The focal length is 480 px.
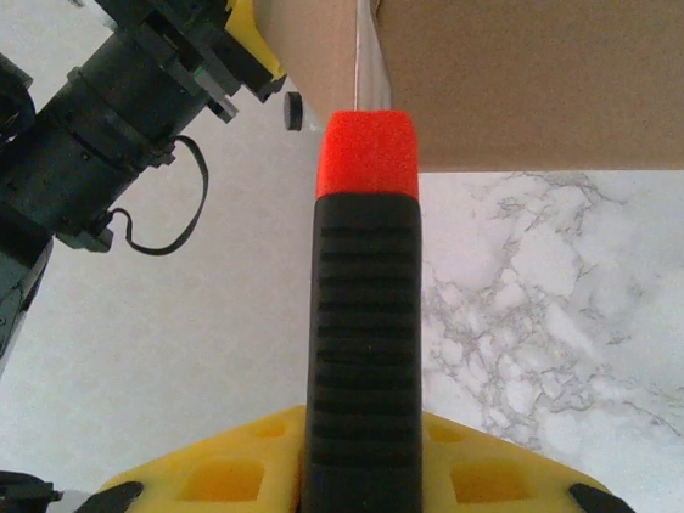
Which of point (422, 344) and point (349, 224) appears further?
point (422, 344)

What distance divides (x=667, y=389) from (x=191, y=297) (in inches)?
24.92

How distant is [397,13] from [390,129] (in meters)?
0.054

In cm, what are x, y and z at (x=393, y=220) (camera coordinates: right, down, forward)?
(0.7, -0.5, 6.4)

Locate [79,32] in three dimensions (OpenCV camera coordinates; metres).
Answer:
(-0.371, -0.318, 0.679)

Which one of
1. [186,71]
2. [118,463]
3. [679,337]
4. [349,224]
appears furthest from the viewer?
[118,463]

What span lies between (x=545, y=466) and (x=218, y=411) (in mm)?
737

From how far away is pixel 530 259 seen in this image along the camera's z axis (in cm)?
30.6

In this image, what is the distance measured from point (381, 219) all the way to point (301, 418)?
0.040m

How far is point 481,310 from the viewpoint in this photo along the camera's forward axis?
36.6 centimetres

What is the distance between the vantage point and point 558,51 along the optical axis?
119mm

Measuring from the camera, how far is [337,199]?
0.065 m

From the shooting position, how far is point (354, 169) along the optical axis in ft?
0.214

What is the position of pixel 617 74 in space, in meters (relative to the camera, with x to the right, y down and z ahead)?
(0.074, -0.049, 0.125)

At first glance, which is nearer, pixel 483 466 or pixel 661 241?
pixel 483 466

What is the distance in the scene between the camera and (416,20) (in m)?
0.106

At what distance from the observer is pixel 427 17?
10.7cm

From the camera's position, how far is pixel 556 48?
0.388 feet

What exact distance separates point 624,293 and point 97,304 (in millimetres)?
669

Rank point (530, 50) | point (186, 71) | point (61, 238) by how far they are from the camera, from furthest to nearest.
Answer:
point (61, 238), point (186, 71), point (530, 50)

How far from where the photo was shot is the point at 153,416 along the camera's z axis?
0.712 meters

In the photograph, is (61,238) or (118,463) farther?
(118,463)

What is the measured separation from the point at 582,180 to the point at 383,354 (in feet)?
0.790
